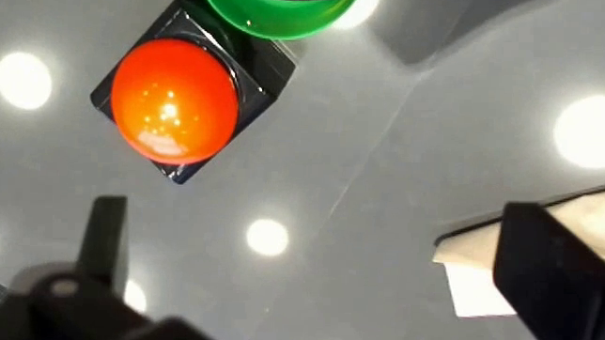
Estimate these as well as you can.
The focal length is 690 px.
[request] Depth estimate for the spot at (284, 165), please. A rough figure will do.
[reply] approximately 57 centimetres
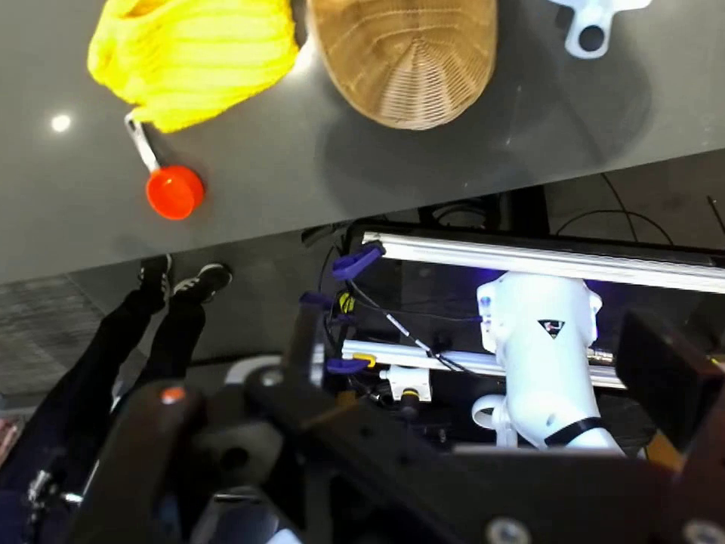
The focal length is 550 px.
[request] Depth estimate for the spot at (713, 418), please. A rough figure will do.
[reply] approximately 10 centimetres
